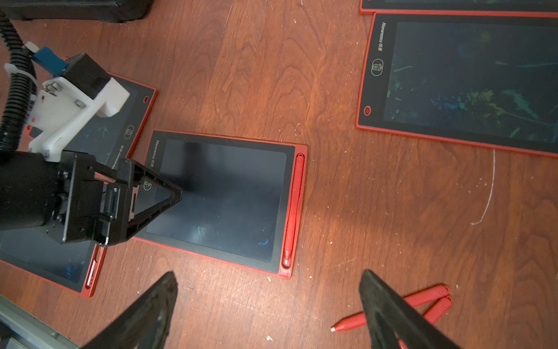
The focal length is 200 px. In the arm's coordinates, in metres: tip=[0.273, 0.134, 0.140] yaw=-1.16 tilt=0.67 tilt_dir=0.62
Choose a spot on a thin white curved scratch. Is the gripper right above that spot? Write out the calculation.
Thin white curved scratch: pixel (490, 194)
Going straight down, the gripper lands at: (290, 244)
Error right in the picture ≈ 0.199 m
Error up in the picture ≈ 0.052 m
Picture right, in the arm's axes = (cos(yaw), sin(yaw)) = (cos(-1.16), sin(-1.16)) = (0.399, -0.917)
Picture up, in the arm's axes = (-sin(yaw), cos(yaw)) = (0.917, 0.399)
Move = error right × picture right + error up × picture up = 0.199 × (0.399, -0.917) + 0.052 × (0.917, 0.399) = (0.127, -0.162) m
Target = tip + move = (0.273, 0.134) + (0.127, -0.162) = (0.400, -0.028) m
Length of the move = √(0.127² + (-0.162)²) = 0.206 m
Lined up (within 0.02 m)? 0.206 ≥ 0.02, so no
